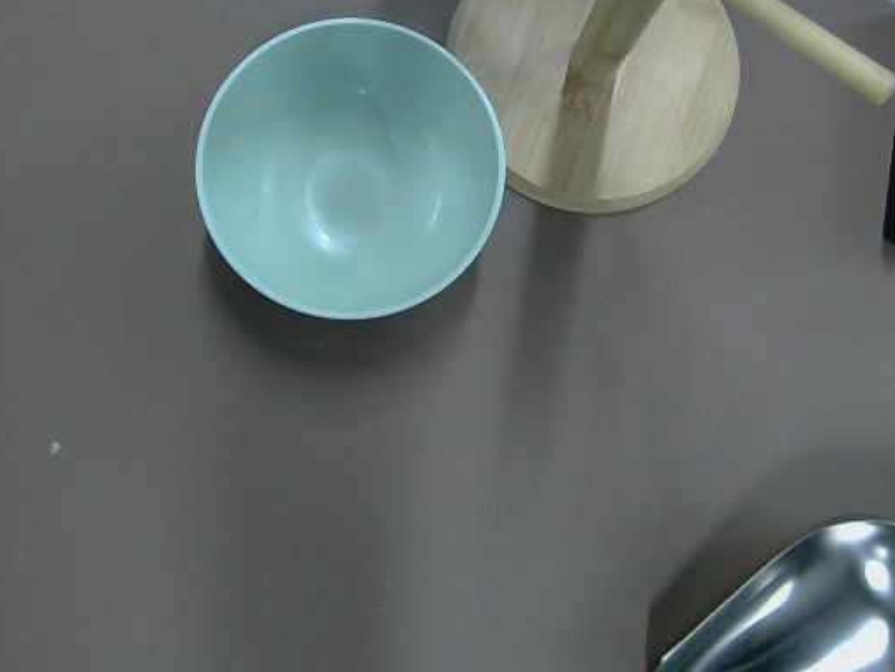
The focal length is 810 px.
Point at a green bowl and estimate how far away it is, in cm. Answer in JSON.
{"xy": [349, 152], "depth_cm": 40.2}
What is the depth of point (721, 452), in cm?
40.0
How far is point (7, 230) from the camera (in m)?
0.40
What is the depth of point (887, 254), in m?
0.42
